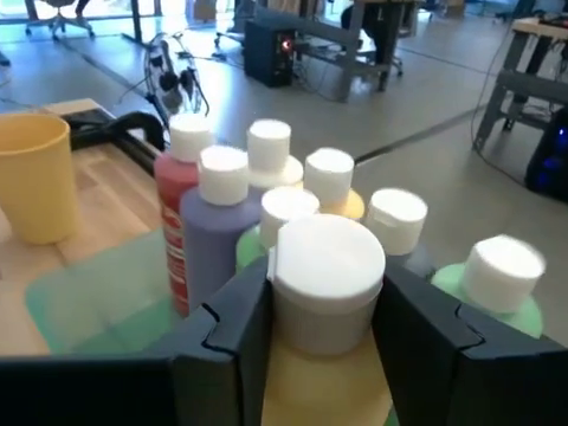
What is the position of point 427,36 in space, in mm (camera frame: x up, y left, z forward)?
(2334, -1897, 4960)

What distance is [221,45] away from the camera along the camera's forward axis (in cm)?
391.6

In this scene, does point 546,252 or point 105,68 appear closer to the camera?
point 546,252

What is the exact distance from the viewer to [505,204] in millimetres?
2122

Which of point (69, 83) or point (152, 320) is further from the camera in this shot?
point (69, 83)

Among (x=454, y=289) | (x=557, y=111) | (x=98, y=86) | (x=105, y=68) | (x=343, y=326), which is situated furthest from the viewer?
(x=105, y=68)

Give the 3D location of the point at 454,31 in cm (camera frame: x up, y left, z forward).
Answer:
(249.9, -235.3, 515.8)

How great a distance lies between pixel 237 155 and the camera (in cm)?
20.6

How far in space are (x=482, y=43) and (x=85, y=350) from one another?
5.785 metres

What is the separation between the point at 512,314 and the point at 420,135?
2813mm

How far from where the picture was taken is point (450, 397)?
6.4 centimetres

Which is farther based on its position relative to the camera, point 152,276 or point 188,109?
point 188,109

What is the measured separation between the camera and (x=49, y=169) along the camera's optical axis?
33.0 cm

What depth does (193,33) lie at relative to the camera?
418.8cm

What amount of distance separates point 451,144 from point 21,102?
2.893 metres

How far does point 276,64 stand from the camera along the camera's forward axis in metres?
3.130

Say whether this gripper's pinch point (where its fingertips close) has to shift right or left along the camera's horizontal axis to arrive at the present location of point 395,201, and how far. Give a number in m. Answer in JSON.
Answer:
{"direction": "right", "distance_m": 0.041}

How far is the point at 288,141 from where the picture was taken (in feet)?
0.779

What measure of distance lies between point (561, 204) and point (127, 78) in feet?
10.208

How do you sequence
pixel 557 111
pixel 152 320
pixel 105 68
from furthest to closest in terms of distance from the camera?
pixel 105 68 → pixel 557 111 → pixel 152 320

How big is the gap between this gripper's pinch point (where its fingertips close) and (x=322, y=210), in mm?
100

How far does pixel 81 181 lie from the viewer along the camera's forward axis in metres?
0.458

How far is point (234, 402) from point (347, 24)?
3374 millimetres

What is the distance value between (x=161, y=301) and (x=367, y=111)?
2897 millimetres

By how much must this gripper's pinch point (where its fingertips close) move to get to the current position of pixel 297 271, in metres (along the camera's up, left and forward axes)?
(0.005, 0.009, -0.026)

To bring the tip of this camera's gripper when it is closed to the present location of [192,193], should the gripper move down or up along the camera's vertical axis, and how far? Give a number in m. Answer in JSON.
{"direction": "up", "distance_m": 0.028}

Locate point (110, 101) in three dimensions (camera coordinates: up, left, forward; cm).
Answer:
(75.8, 117.5, 258.8)
